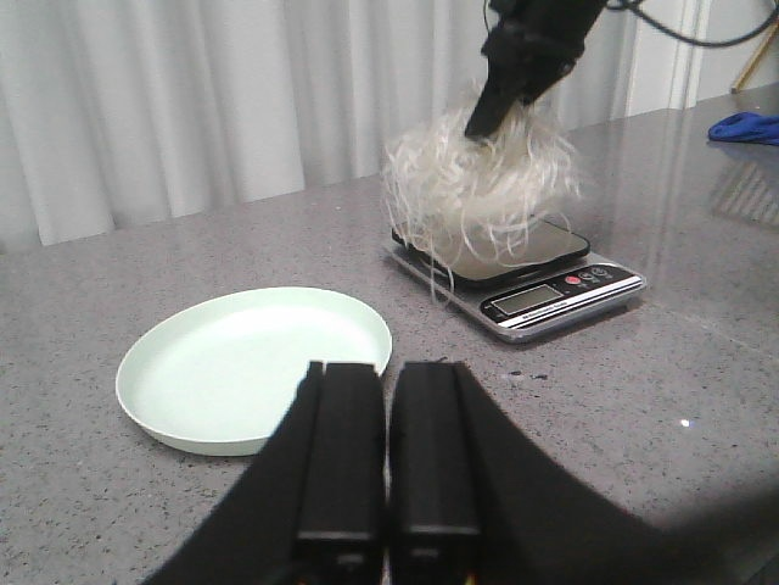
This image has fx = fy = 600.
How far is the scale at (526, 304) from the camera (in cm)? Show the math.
Physical span ≈ 16.8 cm
Edges: (435, 290), (643, 277)
Span in the image = √((643 − 435)² + (290 − 277)²) = 208 px
Distance from the camera = focal length × physical span ÷ span in the image = 600 × 16.8 ÷ 208 = 48.5 cm
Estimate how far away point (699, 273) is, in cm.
53.5
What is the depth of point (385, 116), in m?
0.878
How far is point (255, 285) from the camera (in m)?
0.562
